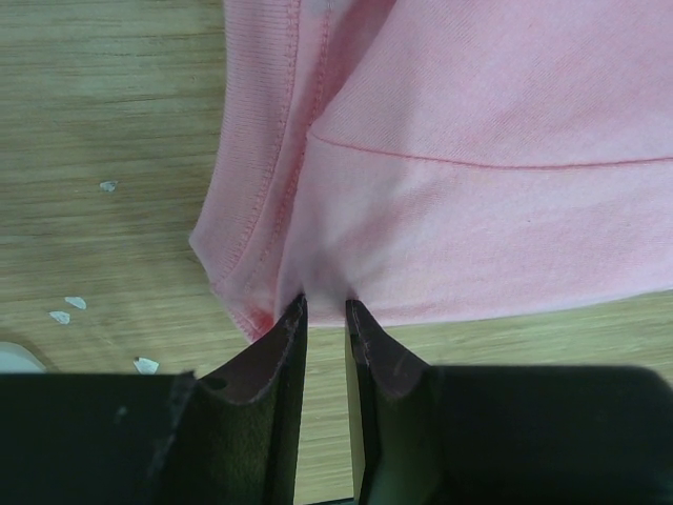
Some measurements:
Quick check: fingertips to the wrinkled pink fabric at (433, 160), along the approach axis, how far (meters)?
0.014 m ahead.
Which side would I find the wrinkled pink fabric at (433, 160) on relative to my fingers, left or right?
Right!
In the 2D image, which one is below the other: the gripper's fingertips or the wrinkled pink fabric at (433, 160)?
The gripper's fingertips appear below the wrinkled pink fabric at (433, 160) in the 2D image.
